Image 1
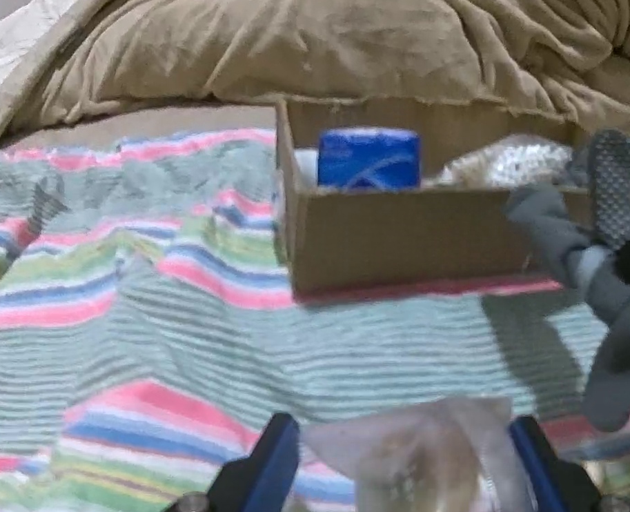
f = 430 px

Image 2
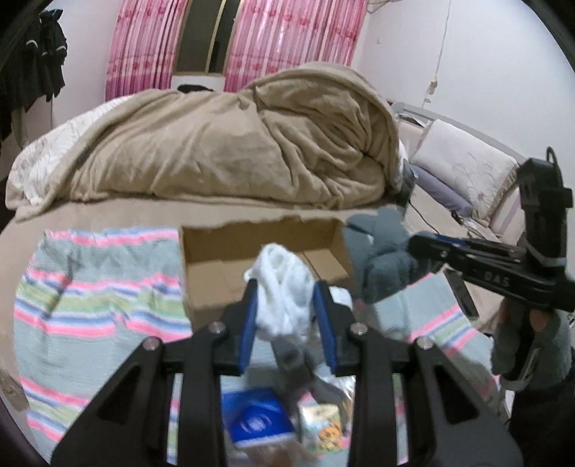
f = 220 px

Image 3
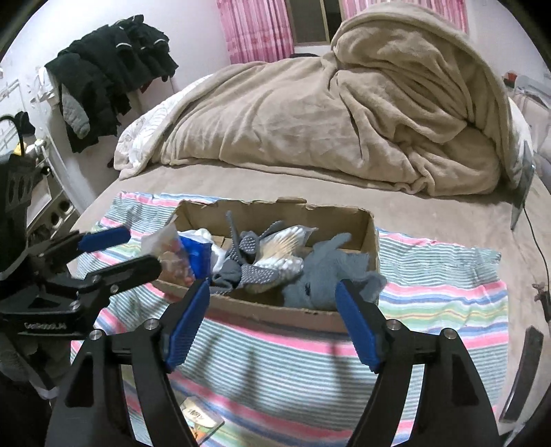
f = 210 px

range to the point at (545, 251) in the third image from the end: 0.161 m
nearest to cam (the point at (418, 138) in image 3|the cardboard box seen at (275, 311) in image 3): The cardboard box seen at (275, 311) in image 3
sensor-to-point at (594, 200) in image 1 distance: 0.147 m
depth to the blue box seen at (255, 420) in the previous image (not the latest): 0.135 m
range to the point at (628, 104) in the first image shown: 0.495 m
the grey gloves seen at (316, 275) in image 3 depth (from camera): 0.182 m
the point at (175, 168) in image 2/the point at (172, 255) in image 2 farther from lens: The point at (175, 168) in image 2
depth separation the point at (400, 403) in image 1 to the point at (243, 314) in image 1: 0.033 m
